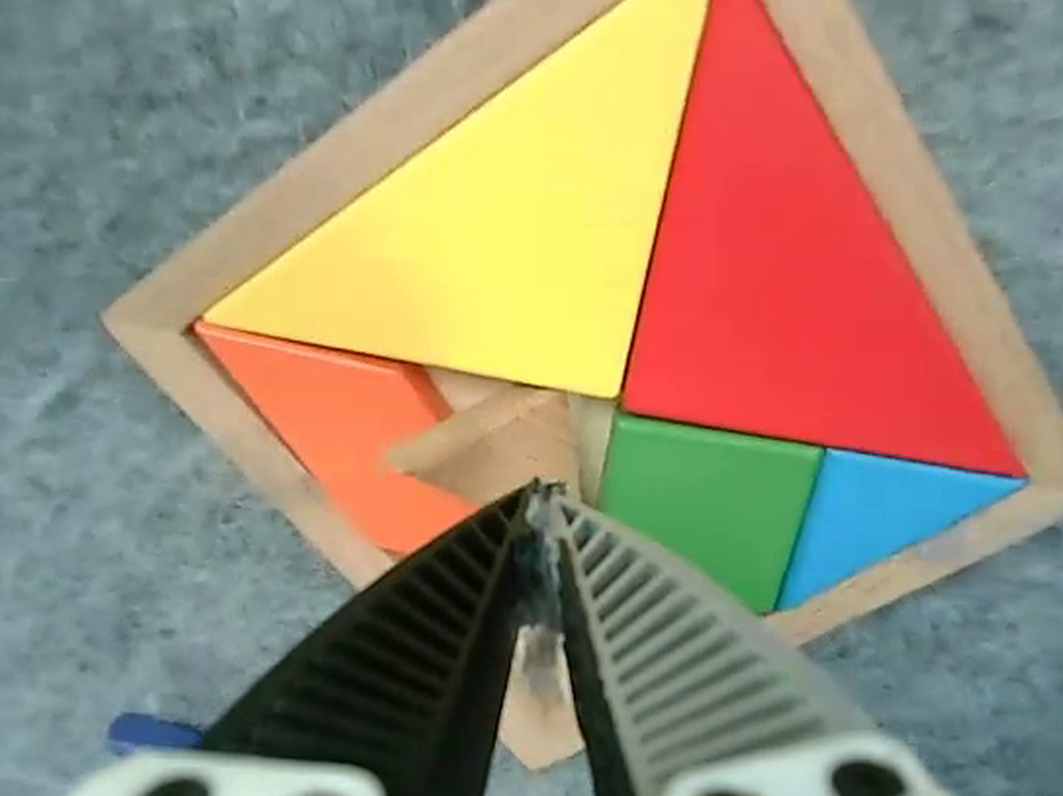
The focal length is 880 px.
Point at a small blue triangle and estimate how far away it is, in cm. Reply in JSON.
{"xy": [887, 511], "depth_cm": 15.1}
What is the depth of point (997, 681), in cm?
17.7
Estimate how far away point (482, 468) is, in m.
0.15
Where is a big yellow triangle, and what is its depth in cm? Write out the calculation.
Position in the image: (517, 208)
Endpoints: (458, 123), (627, 349)
Span in pixels = √((627 − 458)² + (349 − 123)²) = 282 px
Physical span ≈ 4.3 cm
Distance = focal length × physical span / span in pixels = 880 × 4.3 / 282 = 13.4 cm
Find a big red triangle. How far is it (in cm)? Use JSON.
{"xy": [789, 288], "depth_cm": 13.5}
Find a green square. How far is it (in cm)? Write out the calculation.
Position in the image: (711, 503)
Endpoints: (601, 487), (800, 531)
Span in pixels = √((800 − 601)² + (531 − 487)²) = 204 px
Physical span ≈ 3.6 cm
Distance = focal length × physical span / span in pixels = 880 × 3.6 / 204 = 15.5 cm
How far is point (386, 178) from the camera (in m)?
0.13
